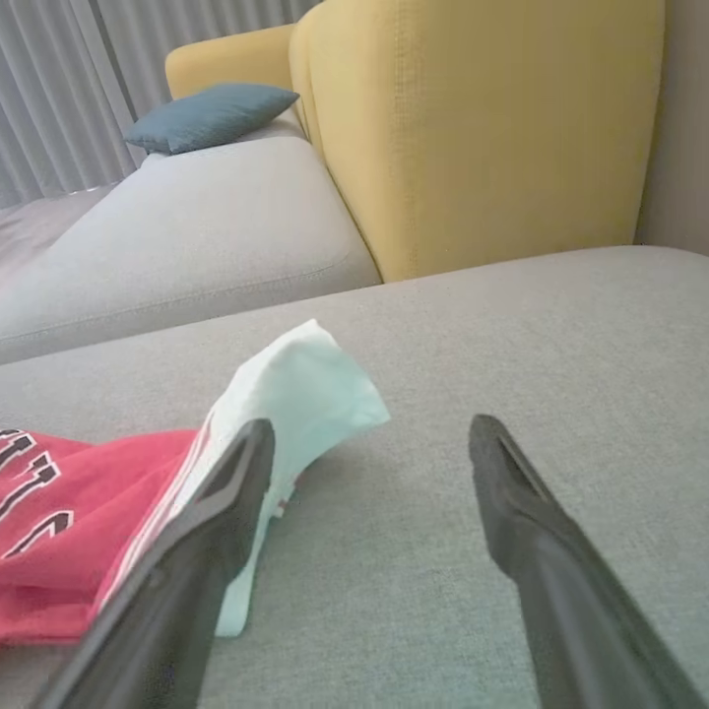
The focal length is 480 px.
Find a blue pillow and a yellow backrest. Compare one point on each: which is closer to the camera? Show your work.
Blue pillow: pixel (212, 116), depth ≈ 150.0 cm
Yellow backrest: pixel (479, 106), depth ≈ 47.8 cm
Comparison: 47.8 < 150.0
Closer to the camera: yellow backrest
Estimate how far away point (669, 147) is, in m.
0.521
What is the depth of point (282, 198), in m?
0.836
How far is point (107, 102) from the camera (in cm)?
312.9
